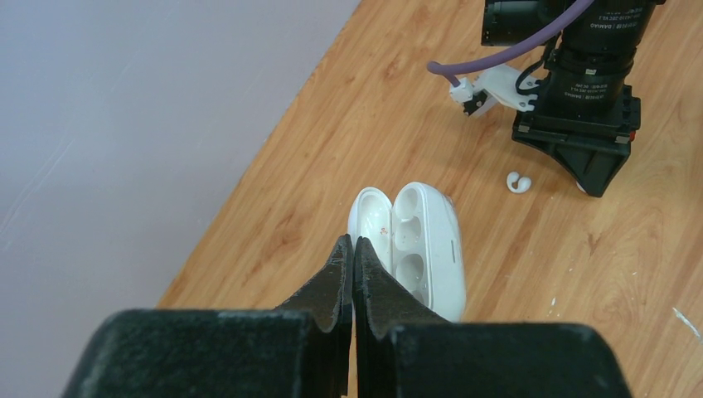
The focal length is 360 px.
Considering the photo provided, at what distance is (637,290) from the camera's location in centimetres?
34.2

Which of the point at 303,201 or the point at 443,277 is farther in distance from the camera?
the point at 303,201

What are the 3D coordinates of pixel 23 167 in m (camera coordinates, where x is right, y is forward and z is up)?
(-0.366, 0.388, 0.039)

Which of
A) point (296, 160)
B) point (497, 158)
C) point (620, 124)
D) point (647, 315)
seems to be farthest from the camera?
point (296, 160)

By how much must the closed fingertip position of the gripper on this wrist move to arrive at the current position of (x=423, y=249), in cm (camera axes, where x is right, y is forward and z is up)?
(2.7, -1.0, -0.1)

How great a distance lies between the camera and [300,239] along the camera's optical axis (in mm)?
519

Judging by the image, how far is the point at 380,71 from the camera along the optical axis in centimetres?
58.4

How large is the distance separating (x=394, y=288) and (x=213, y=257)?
0.540 m

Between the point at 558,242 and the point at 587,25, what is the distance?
21.8cm

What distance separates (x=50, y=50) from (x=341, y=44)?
16.61 inches

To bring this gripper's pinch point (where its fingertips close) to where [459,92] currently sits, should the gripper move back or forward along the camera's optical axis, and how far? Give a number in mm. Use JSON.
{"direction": "forward", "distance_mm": 214}

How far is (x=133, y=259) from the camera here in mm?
520

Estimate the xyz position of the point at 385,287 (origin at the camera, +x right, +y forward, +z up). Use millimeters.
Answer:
(7, 93, -22)

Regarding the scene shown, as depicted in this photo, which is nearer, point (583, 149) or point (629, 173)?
point (583, 149)

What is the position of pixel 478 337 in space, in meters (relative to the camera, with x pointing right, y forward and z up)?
(0.011, 0.034, -0.013)

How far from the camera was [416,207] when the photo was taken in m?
0.150

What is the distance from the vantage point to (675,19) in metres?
0.428

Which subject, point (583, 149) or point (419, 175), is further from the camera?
point (419, 175)

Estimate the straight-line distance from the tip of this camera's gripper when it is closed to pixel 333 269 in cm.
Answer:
4.5

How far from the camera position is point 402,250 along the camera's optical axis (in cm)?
14.6

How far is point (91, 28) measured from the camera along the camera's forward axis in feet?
1.275

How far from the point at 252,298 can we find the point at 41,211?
0.889 feet

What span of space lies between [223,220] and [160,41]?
278 millimetres

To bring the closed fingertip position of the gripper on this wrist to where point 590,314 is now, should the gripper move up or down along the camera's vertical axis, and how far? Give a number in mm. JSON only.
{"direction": "down", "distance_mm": 93}

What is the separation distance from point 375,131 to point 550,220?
26.7 centimetres

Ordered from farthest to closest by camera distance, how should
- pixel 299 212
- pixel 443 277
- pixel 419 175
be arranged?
1. pixel 299 212
2. pixel 419 175
3. pixel 443 277

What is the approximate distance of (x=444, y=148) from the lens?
483mm
